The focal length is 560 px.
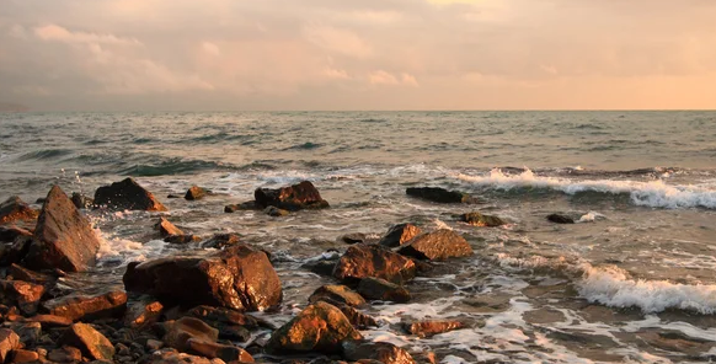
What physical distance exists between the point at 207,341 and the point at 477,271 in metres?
4.98

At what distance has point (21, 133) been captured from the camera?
5517 centimetres

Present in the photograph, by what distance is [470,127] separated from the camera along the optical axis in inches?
2333

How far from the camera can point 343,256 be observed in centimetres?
872

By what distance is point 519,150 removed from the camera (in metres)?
33.2

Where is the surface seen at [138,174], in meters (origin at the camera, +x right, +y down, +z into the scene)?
(-9.80, -0.36, 25.10)

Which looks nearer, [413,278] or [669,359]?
[669,359]

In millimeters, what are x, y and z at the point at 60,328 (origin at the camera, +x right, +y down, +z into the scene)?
(-3181, 1574, 6015)

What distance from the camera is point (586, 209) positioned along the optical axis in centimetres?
1532

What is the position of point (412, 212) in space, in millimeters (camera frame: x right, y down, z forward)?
(1433, 790, 14763)

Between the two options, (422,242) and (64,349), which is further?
(422,242)

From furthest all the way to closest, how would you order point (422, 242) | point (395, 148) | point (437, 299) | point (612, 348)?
point (395, 148), point (422, 242), point (437, 299), point (612, 348)

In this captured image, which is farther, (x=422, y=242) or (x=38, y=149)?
(x=38, y=149)

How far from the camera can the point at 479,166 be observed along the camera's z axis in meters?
25.8

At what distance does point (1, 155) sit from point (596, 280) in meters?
35.8

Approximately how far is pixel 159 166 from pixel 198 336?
22.6 meters

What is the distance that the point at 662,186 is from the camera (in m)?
17.2

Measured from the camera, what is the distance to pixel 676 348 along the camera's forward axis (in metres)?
6.19

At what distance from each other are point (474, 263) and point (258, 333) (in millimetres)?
4475

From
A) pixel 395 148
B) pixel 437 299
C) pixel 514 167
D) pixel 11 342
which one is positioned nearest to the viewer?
pixel 11 342

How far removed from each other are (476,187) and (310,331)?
46.7 ft

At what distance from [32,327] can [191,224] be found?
7.35 meters

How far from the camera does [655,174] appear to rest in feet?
72.5
